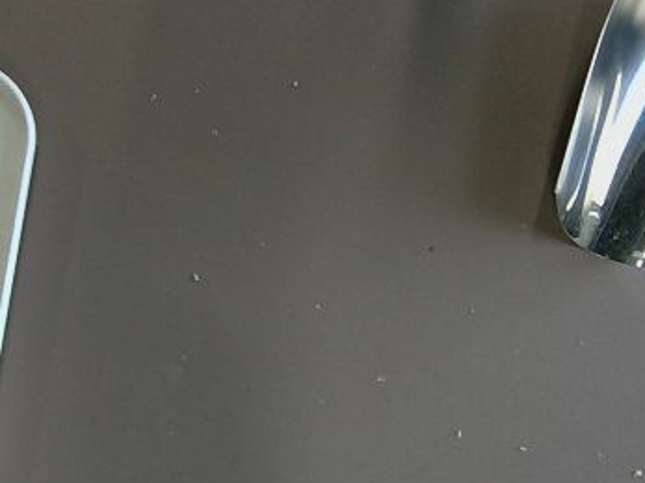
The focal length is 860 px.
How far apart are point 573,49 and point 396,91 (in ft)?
0.268

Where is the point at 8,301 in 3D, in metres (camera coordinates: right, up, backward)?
(-0.142, -0.027, -0.386)

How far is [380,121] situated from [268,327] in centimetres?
10.6

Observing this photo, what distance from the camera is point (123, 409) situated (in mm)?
387

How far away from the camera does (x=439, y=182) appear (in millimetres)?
390

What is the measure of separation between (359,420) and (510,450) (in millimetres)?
68

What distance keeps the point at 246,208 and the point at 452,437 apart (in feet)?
0.455

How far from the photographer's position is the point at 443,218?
390 mm

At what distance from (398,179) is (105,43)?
0.487 feet

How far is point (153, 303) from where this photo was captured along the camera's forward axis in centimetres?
38.9

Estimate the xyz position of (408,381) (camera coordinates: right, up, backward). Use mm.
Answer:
(38, -63, -387)

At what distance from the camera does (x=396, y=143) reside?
391 millimetres

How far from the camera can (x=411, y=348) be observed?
38.7 cm

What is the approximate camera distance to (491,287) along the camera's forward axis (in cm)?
38.8

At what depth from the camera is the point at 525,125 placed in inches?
15.40

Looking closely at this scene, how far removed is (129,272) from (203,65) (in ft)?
0.329

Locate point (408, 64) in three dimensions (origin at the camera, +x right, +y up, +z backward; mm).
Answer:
(39, 81, -393)

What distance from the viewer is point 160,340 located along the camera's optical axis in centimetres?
38.8
